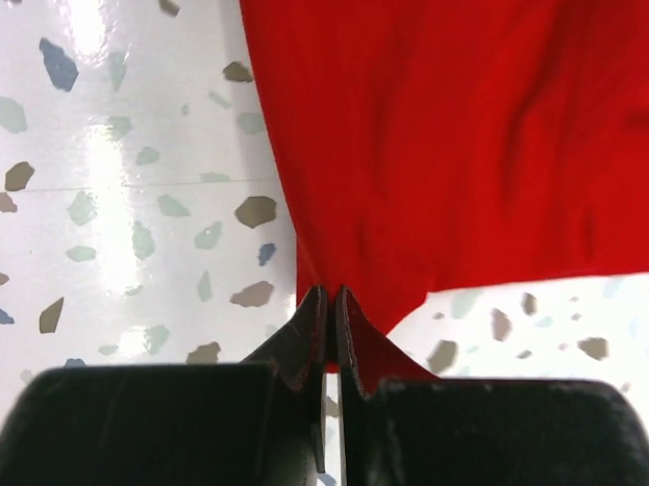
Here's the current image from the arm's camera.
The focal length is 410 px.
Is it the case that point 240,469 lies farther from the camera than point 610,110? Format: JSON
=> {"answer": false}
What depth would a depth sensor at the camera report for point 331,472 (metres)? Format: JSON
=> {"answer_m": 0.226}
Tell me the distance between point 396,164 and point 610,110. (Unit: metres) Format: JSON
=> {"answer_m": 0.118}
Depth-wise, point 623,221 or point 396,164: which comes first? Format: JSON
=> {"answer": "point 396,164"}
How far into the scene is point 394,195, counting from the camera (metres)? Format: JSON
=> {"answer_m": 0.194}
distance from camera to point 9,183 (metres)? Format: JSON
=> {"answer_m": 0.171}
